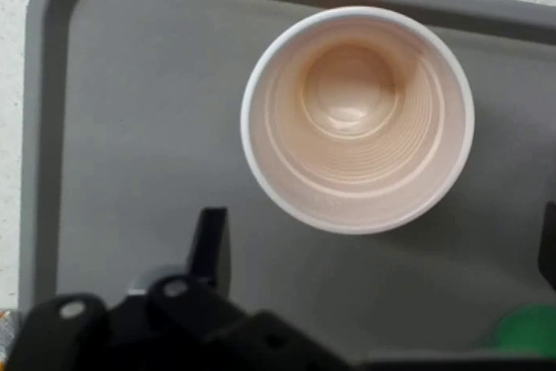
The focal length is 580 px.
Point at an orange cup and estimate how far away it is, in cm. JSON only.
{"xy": [359, 136], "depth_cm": 34.7}
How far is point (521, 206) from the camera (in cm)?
35.5
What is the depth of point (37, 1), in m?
0.34
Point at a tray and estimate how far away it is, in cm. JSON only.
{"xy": [143, 104], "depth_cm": 36.3}
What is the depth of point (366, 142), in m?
0.34
